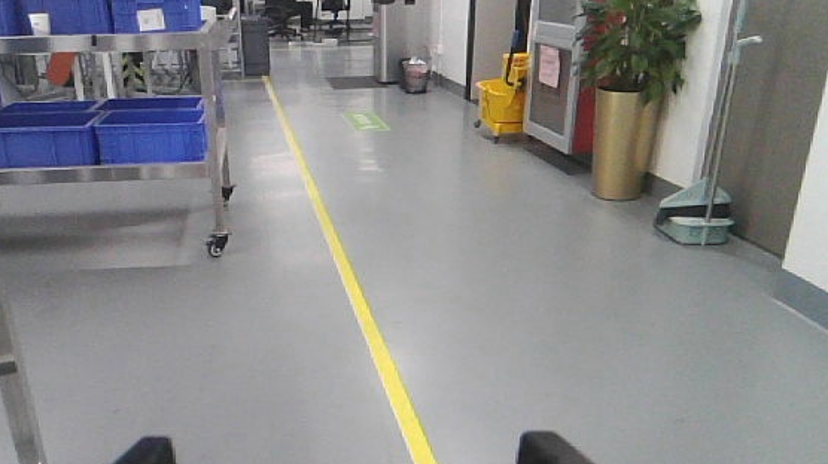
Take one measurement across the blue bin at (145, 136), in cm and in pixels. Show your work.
True size ~ 41.3 cm
Edges: (97, 138), (206, 134)
Size in the image = sqrt((206 - 97)**2 + (138 - 134)**2) = 109 px
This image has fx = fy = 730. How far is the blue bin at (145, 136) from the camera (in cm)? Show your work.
Distance = focal length * true size / size in the image = 730 * 41.3 / 109 = 276.6 cm
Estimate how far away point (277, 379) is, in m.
2.115
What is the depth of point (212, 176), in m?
2.912
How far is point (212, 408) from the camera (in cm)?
198.2
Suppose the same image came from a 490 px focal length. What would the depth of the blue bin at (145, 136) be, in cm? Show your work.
Distance = focal length * true size / size in the image = 490 * 41.3 / 109 = 185.7 cm
